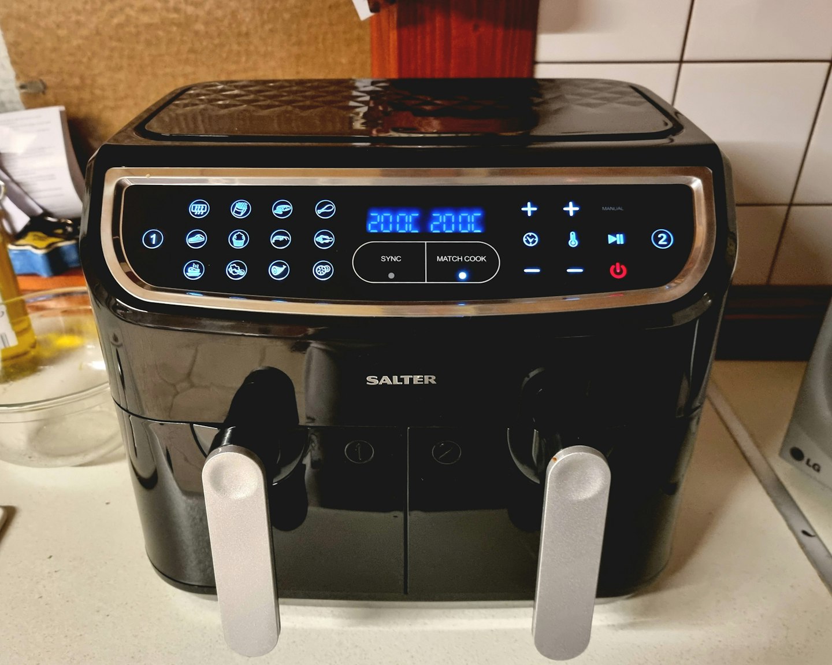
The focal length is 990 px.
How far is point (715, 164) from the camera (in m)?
0.553
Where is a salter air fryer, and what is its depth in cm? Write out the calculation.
Pixel: (411, 339)
Edge pixels: (101, 339), (716, 333)
Size in pixels = √((716 - 101)² + (339 - 333)²) = 615 px
True size ≈ 34.3 cm
Distance from the camera = focal length · true size / size in pixels = 990 · 34.3 / 615 = 55.2 cm
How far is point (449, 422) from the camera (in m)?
0.574
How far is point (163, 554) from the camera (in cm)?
64.7
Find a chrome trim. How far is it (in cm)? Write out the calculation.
Pixel: (417, 179)
Edge pixels: (100, 233), (712, 233)
Size in pixels = 712 - 100 = 612 px
True size ≈ 33.6 cm
Distance from the camera = focal length · true size / size in pixels = 990 · 33.6 / 612 = 54.4 cm
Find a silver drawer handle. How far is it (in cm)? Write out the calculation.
Pixel: (570, 551)
Edge pixels: (558, 658), (582, 445)
Size in pixels = √((582 - 558)² + (658 - 445)²) = 214 px
True size ≈ 11.7 cm
Distance from the camera = focal length · true size / size in pixels = 990 · 11.7 / 214 = 54.1 cm
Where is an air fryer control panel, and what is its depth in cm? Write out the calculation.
Pixel: (404, 240)
Edge pixels: (121, 240), (691, 240)
Size in pixels = 691 - 121 = 570 px
True size ≈ 31.4 cm
Distance from the camera = focal length · true size / size in pixels = 990 · 31.4 / 570 = 54.5 cm
